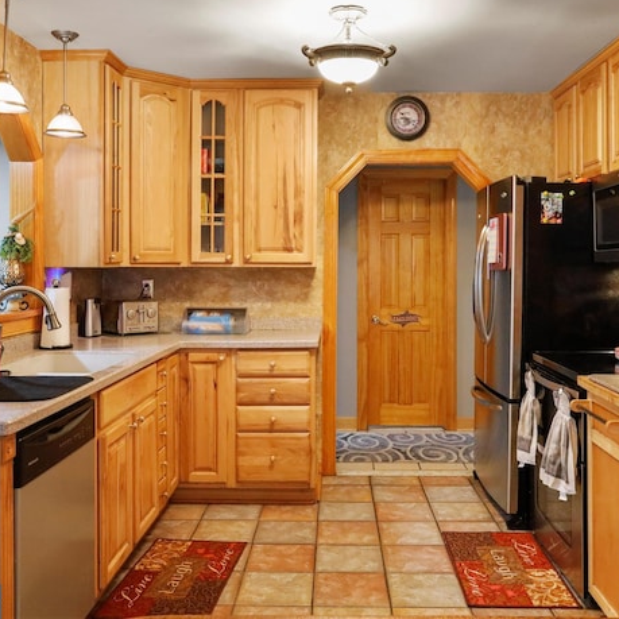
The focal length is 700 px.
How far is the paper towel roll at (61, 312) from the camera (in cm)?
357.2
